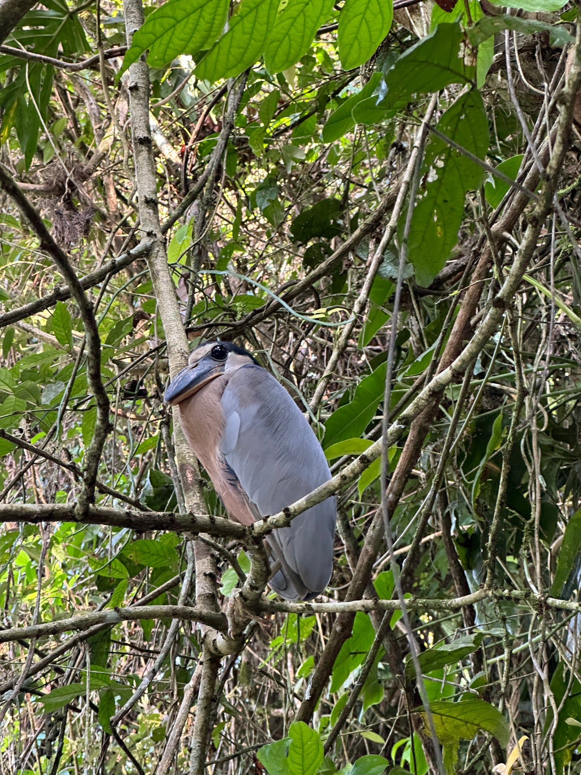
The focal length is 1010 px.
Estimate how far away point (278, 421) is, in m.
1.403
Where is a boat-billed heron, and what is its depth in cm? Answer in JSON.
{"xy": [258, 458], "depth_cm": 137.4}
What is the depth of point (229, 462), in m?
1.369
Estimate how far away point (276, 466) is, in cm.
137.1
